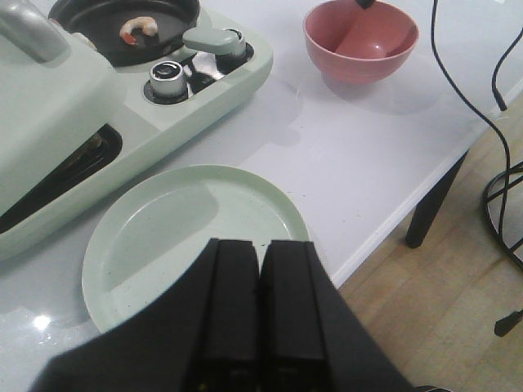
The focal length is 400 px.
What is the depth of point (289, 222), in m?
0.36
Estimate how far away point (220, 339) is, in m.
0.07
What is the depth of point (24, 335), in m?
0.31
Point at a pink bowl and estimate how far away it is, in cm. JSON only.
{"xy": [358, 45], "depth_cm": 52.8}
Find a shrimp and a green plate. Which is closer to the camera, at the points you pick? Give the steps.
Shrimp: at (145, 24), depth ≈ 46.1 cm
Green plate: at (158, 226), depth ≈ 36.3 cm
Depths: 36.3 < 46.1
Closer: green plate
